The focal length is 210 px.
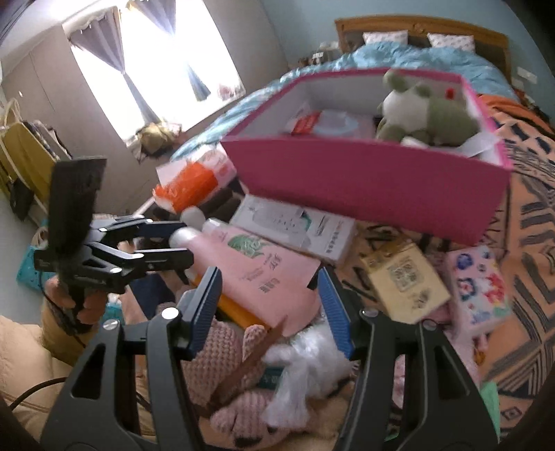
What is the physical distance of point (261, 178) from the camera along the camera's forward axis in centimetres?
25.3

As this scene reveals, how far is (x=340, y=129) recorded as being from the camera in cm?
29.8

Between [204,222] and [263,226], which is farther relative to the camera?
[204,222]

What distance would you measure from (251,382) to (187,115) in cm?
260.5

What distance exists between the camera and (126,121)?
5.609 ft

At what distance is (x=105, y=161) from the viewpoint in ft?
0.61

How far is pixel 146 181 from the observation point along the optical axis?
73.84 inches

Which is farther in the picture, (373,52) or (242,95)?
(242,95)

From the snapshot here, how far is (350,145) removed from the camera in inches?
5.68

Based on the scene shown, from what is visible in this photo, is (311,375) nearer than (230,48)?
Yes

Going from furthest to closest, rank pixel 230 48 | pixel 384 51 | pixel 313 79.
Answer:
1. pixel 230 48
2. pixel 384 51
3. pixel 313 79

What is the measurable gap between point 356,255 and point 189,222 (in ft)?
0.70

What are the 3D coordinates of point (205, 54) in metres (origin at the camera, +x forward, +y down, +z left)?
(1.881, -1.905, 0.740)

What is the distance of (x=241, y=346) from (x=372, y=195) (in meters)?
0.16

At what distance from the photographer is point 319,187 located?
0.675 feet

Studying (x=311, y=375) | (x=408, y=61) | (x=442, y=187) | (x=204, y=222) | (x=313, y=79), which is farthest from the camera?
(x=408, y=61)

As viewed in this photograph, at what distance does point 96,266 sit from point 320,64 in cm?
263.7

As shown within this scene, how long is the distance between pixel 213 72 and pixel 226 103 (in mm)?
455

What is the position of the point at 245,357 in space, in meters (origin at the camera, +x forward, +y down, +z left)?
(0.123, 0.095, 0.016)

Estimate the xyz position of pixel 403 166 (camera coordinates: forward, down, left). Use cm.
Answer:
(12.9, -3.7, -9.6)

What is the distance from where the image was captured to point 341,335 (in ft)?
0.24

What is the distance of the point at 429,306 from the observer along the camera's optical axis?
0.12 m

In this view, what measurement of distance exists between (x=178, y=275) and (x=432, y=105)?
38.0 cm
